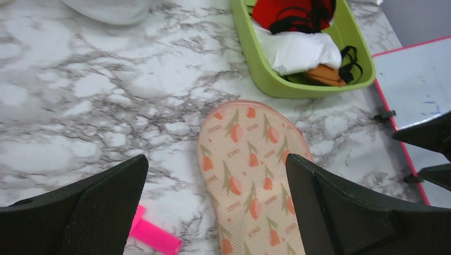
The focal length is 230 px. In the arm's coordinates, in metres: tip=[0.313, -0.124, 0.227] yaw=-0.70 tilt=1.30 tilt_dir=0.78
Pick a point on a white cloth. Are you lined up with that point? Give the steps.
White cloth: at (296, 50)
Going straight down, the gripper lands at: (175, 199)
Gap right in the image ≈ 0.186 m
Gap up in the image ≈ 0.259 m
Image right, in the arm's axes = (cos(yaw), sin(yaw)) = (cos(-0.70), sin(-0.70)) = (0.765, -0.644)
Image up, in the arm's axes = (-sin(yaw), cos(yaw)) = (0.644, 0.765)
Move = gap right × image right + gap up × image up = 0.186 × (0.765, -0.644) + 0.259 × (0.644, 0.765) = (0.309, 0.078) m
Goal = tip + move = (0.313, -0.124) + (0.309, 0.078) = (0.622, -0.046) m
Distance to move = √(0.309² + 0.078²) = 0.319 m
Lined up (within 0.02 m)? 0.319 ≥ 0.02, so no
